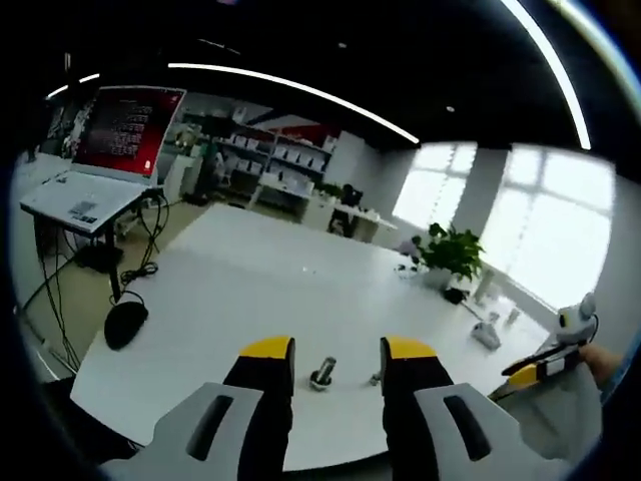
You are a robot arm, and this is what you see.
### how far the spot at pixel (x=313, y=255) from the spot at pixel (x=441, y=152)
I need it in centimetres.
Approximately 357.7 centimetres.

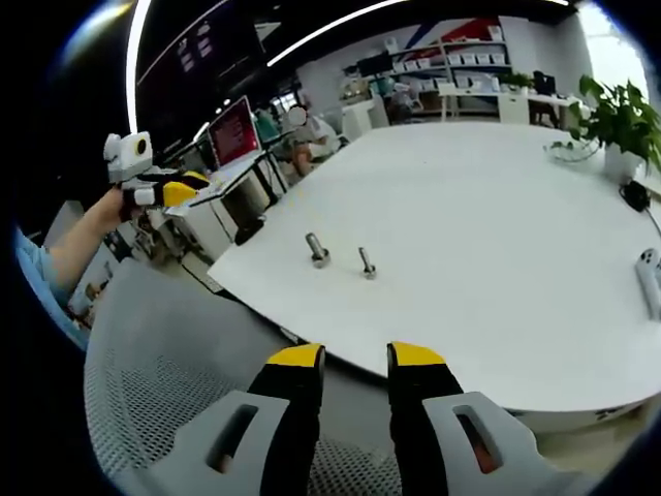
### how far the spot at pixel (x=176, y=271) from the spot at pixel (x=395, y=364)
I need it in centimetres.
Approximately 389.7 centimetres.

